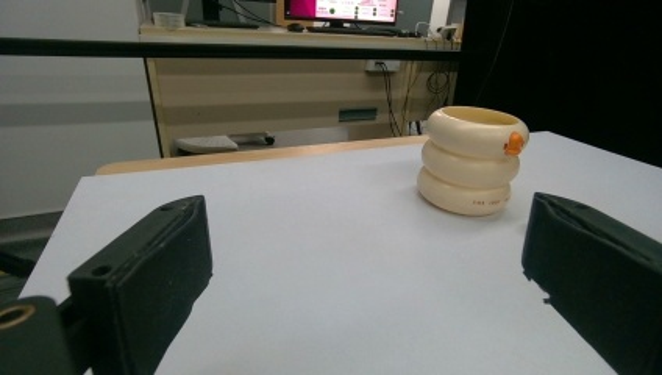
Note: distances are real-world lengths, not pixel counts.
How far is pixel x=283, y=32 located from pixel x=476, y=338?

The Euclidean distance from pixel x=283, y=32 to pixel x=476, y=338 measures 147.7 cm.

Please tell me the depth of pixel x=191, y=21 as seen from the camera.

The photo places pixel x=191, y=21 at a depth of 139.9 cm.

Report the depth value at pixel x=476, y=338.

In camera coordinates, pixel x=476, y=338 has a depth of 22.1 cm.

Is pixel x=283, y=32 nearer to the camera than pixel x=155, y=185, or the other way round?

Looking at pixel x=155, y=185 and pixel x=283, y=32, the camera sits closer to pixel x=155, y=185.

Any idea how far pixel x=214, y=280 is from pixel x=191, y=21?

Between pixel x=214, y=280 and pixel x=191, y=21, the distance is 146.0 cm.

